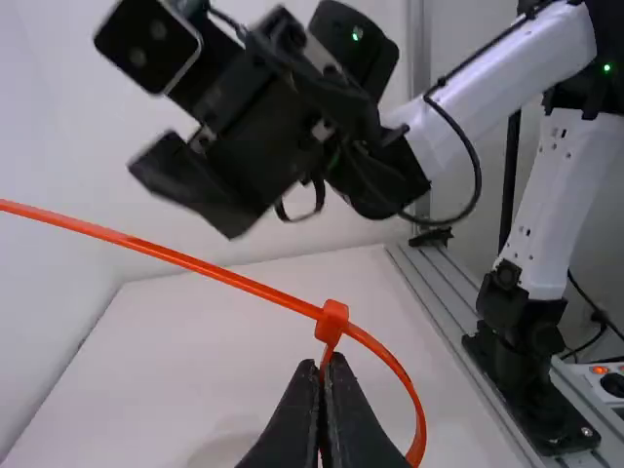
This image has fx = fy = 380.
distance from camera to pixel (605, 156) (centimetres)? Answer in a sentence. From the lens, pixel (605, 156) is about 36.3 cm away.
Tell me the distance between the camera and pixel (89, 24). I need it in centimetres. Answer in a sentence. Looking through the camera, pixel (89, 24) is about 76.8 cm away.
Pixel (15, 125) or pixel (547, 202): which one is farther away from the camera? Answer in a sentence. Checking pixel (15, 125) against pixel (547, 202), the farther from the camera turns out to be pixel (15, 125).
Please tell me the depth of pixel (282, 18) as seen from the camera. I need it in centimetres. Answer in a sentence. The distance between the lens and pixel (282, 18) is 17.4 cm.
Can you estimate how far pixel (282, 18) is from pixel (547, 202) (centimetres)? Answer in a sentence. The estimated distance from pixel (282, 18) to pixel (547, 202) is 33.5 cm.
I need to know if pixel (383, 271) is closer than 70 cm to the camera. (yes/no) No
